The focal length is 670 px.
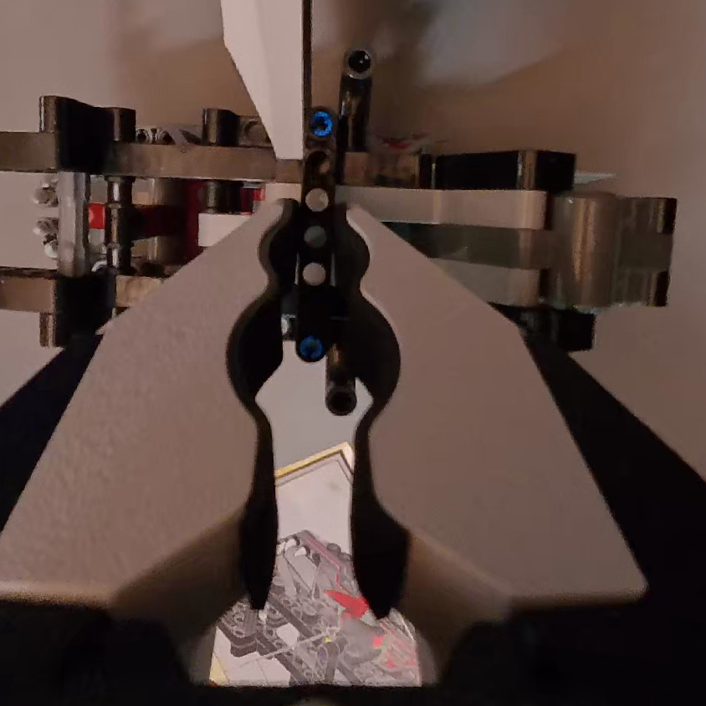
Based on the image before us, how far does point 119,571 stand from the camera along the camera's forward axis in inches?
2.65

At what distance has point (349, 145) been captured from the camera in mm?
155

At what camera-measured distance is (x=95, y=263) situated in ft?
0.530

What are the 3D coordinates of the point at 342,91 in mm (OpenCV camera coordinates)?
(-3, -62, 153)

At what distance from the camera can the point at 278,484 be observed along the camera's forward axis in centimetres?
25.2

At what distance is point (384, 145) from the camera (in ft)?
0.545

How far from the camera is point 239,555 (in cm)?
7.2

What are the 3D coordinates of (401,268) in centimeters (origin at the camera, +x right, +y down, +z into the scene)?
(0.8, -1.5, 11.2)

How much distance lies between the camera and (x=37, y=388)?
3.40 inches

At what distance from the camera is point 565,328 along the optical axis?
151mm

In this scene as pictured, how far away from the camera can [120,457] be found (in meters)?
0.078
